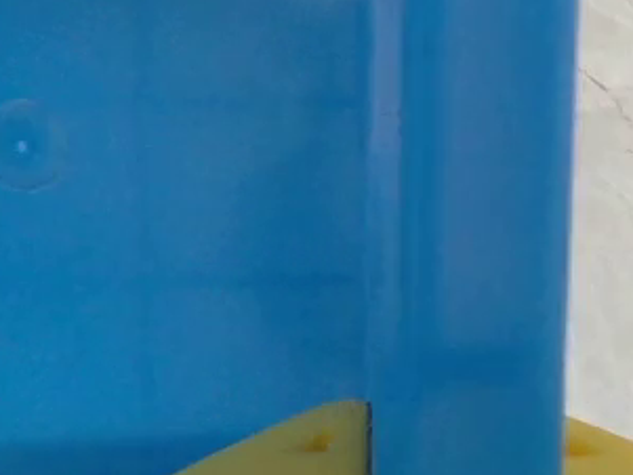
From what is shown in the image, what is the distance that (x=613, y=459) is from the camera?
7.4 centimetres

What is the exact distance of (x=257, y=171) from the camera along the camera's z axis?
0.475 feet

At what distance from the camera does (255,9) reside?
0.454 ft

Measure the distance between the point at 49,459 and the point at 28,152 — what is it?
0.053 meters

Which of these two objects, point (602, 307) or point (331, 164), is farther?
point (602, 307)

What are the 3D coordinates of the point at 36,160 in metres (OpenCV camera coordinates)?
(-0.046, -0.013, 0.144)

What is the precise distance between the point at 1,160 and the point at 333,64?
2.24 inches

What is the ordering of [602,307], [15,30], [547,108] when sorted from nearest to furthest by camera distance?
[547,108] < [15,30] < [602,307]

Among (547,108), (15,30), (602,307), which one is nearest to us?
(547,108)

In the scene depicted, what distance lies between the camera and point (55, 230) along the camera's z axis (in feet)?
0.482

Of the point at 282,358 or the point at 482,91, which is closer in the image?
the point at 482,91

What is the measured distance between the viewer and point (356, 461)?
7.8cm

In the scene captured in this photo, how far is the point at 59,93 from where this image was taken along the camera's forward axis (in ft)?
0.466

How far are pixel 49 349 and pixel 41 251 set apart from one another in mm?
17

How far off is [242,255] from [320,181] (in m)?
0.019

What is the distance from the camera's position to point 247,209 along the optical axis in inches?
5.76

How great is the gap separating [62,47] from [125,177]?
2.4 cm

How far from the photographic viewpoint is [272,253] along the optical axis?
148mm

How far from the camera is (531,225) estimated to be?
50mm

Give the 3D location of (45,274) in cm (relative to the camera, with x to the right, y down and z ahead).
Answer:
(-4.5, 0.6, 14.8)

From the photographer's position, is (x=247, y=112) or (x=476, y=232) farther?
(x=247, y=112)

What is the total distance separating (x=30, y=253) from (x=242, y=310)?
36 mm

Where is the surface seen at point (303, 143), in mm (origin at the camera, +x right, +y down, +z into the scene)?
(-2, -16, 143)
